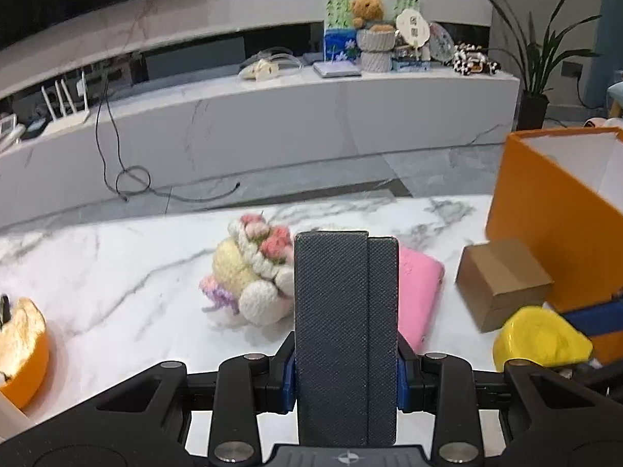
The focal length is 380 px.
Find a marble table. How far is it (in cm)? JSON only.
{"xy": [116, 266], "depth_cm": 33.0}
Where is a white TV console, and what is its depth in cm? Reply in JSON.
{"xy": [244, 123], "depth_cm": 115.7}
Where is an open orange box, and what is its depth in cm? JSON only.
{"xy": [587, 225], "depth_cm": 23.6}
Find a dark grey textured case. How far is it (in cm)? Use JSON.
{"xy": [345, 332], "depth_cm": 10.4}
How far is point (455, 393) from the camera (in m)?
0.082
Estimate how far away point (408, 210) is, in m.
0.396
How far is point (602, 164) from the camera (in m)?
0.385
